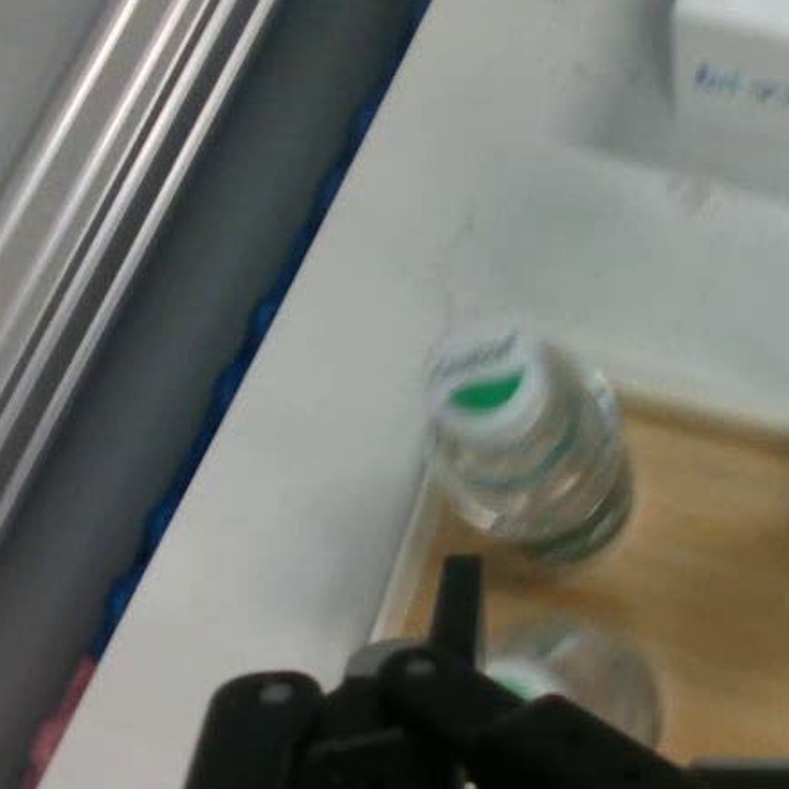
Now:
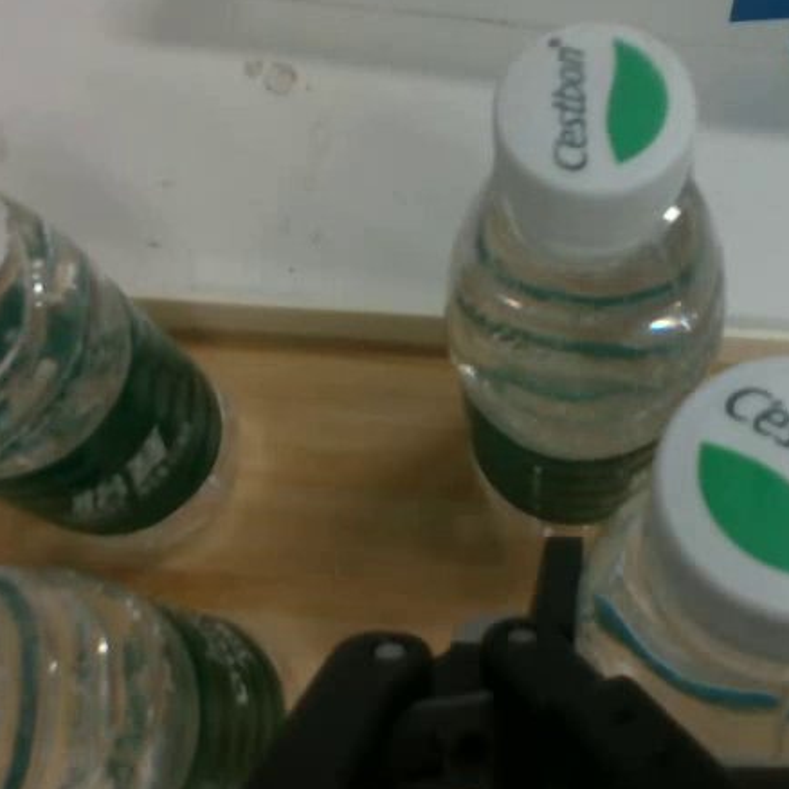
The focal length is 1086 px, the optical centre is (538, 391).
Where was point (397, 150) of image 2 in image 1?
[780, 273]
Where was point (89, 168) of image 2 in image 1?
[536, 251]
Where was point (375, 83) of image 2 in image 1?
[770, 213]
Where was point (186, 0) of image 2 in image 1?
[625, 119]
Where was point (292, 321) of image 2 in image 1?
[681, 406]
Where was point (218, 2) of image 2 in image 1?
[651, 124]
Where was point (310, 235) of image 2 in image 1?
[701, 334]
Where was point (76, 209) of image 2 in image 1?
[523, 283]
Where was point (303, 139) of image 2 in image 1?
[705, 252]
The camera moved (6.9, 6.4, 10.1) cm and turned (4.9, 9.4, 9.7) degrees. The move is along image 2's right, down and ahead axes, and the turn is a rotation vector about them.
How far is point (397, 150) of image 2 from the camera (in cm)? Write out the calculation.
Match in image 1: (780, 273)
Lens distortion: small
Without the rotation = (780, 273) rotated by (-4.9, -9.4, -9.7) degrees = (583, 344)
Disparity in y = 344 - 150 = 194 px
Pixels from centre = 344 - 391 = -47 px
Depth = (focal length * move down - pixels from centre * move ahead) / disparity = (1086 * 6.4 - (-47) * 10.1) / 194 = (6950.4 - (-474.7)) / 194 = 7425.1 / 194 = 38.3 cm
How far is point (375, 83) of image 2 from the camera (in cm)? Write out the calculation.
Match in image 1: (770, 213)
Lens distortion: small
Without the rotation = (770, 213) rotated by (-4.9, -9.4, -9.7) degrees = (563, 289)
Disparity in y = 289 - 83 = 206 px
Pixels from centre = 289 - 391 = -102 px
Depth = (focal length * move down - pixels from centre * move ahead) / disparity = (1086 * 6.4 - (-102) * 10.1) / 206 = (6950.4 - (-1030.2)) / 206 = 7980.6 / 206 = 38.7 cm
